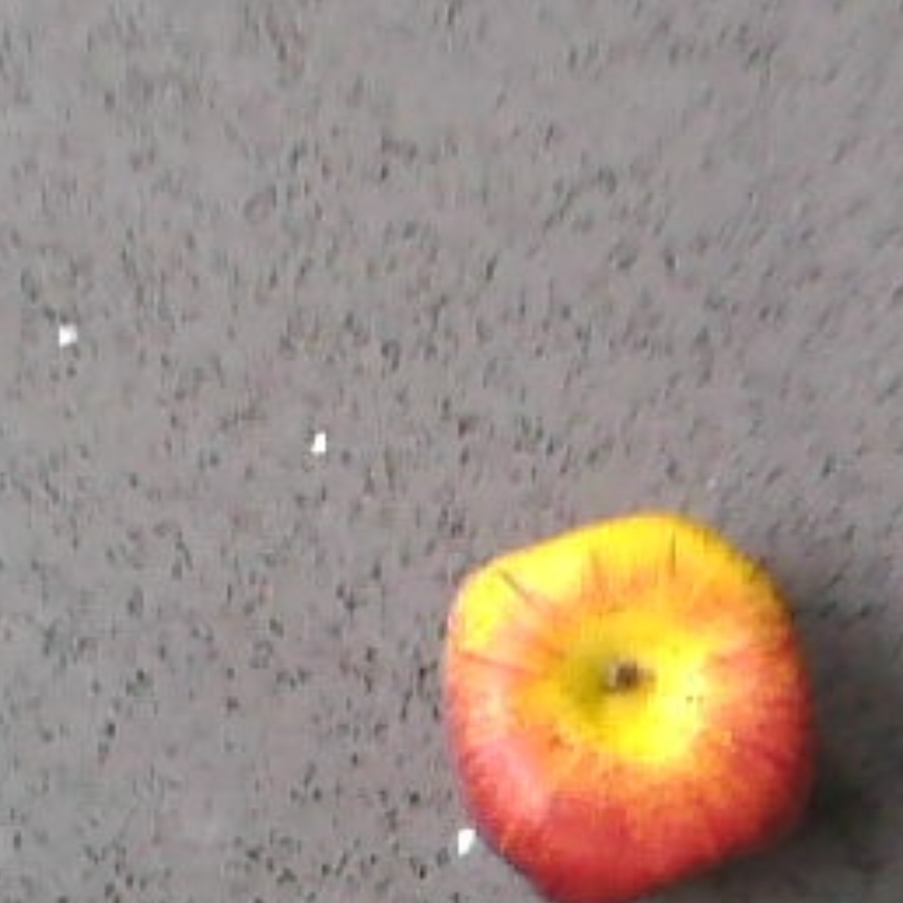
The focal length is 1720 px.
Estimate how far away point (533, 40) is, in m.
0.411
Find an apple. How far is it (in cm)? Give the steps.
Location: (631, 701)
Endpoints: (456, 761), (801, 655)
Span in the image = √((801 − 456)² + (761 − 655)²) = 361 px
Real span ≈ 6.0 cm
Depth = focal length × real span / span in the image = 1720 × 6.0 / 361 = 28.6 cm
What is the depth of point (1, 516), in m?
0.369
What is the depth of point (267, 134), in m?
0.403
